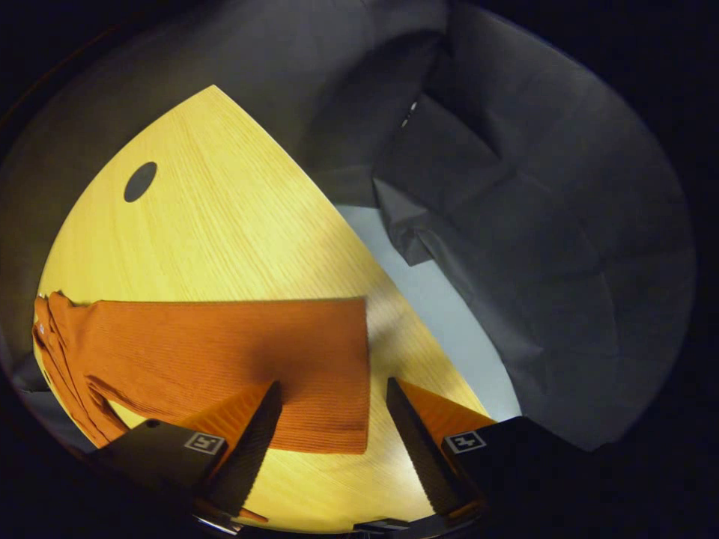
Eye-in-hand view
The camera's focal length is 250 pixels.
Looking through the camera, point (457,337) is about 87.1cm away.
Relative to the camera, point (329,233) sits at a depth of 14.0cm.
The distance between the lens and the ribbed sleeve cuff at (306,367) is 12.5cm.
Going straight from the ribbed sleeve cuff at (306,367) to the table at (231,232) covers 10.8cm.
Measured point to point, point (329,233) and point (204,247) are 8.8cm apart.
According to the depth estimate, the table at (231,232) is 14.1cm from the camera.
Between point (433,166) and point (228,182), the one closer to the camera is point (228,182).
